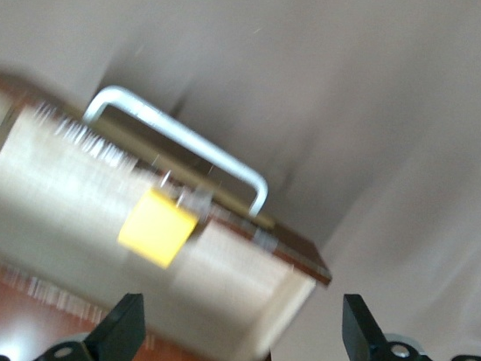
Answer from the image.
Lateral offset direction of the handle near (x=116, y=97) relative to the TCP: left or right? Left.
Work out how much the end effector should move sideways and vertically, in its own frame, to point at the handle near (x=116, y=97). Left by 11.3cm, then up by 12.1cm.
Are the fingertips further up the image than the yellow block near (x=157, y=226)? No.
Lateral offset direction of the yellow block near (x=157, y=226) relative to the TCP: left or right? Left.
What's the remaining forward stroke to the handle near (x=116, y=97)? 13.3cm.
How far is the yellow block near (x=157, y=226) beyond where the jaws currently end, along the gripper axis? 12.5cm.
